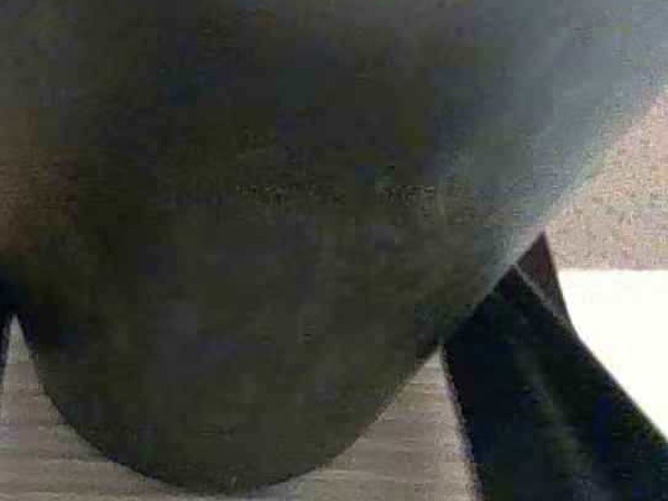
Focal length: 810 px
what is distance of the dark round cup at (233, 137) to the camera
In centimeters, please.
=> 7.3
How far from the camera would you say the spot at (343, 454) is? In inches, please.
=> 4.9
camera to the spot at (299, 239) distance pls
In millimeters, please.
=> 86
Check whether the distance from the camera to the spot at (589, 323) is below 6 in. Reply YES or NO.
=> NO
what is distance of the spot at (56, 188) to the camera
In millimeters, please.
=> 85
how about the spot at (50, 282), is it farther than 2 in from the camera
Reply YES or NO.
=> YES
